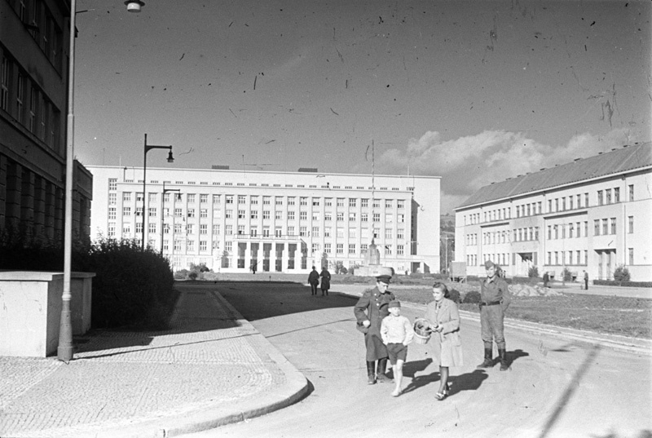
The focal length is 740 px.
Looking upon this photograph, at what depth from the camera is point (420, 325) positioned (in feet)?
33.2

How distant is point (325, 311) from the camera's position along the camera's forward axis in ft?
94.3

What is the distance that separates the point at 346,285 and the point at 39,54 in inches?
1438

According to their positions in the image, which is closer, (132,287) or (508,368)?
(508,368)

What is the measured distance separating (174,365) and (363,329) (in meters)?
3.38

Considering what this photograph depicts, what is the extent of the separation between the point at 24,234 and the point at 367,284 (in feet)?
145

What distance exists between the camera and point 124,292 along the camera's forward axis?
61.8 ft

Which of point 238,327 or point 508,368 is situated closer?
point 508,368

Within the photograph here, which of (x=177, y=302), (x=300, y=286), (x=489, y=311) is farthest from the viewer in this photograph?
(x=300, y=286)

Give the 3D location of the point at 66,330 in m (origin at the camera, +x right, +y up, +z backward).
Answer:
(-4.41, -1.90, -12.52)

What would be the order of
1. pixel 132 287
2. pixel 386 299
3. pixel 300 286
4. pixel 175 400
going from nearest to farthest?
pixel 175 400, pixel 386 299, pixel 132 287, pixel 300 286

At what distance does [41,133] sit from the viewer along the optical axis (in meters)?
29.5

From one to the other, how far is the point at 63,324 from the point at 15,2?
16.4 meters

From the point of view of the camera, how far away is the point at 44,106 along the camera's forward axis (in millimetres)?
30172

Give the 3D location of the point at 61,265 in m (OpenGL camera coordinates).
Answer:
(-6.99, -1.23, -19.47)

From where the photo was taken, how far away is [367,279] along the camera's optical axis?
69812 mm

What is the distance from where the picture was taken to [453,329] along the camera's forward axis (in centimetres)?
1002

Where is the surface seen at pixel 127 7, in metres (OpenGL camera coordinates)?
(-4.08, 4.34, -15.16)

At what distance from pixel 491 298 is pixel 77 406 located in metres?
7.59

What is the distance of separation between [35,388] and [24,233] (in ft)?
42.3

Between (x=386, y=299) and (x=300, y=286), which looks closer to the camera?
(x=386, y=299)

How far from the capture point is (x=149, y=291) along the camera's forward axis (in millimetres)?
19578

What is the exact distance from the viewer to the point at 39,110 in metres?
29.0
